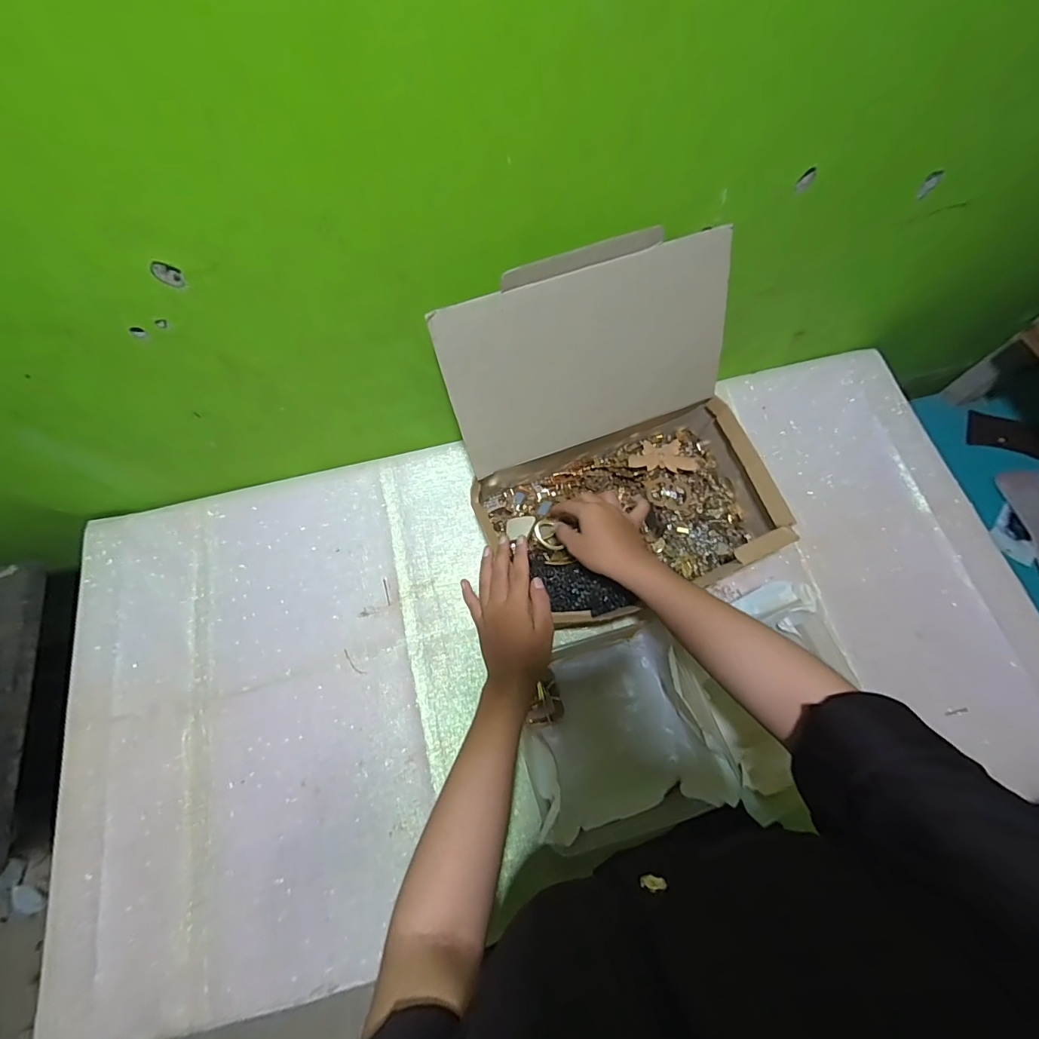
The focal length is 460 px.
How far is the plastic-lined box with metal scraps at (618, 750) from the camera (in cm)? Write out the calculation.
Edges: (540, 832), (738, 775)
Real span ≈ 23.0 cm
Span in pixels = √((738 − 540)² + (832 − 775)²) = 206 px
Distance from the camera = focal length × real span ÷ span in pixels = 460 × 23.0 ÷ 206 = 51.4 cm
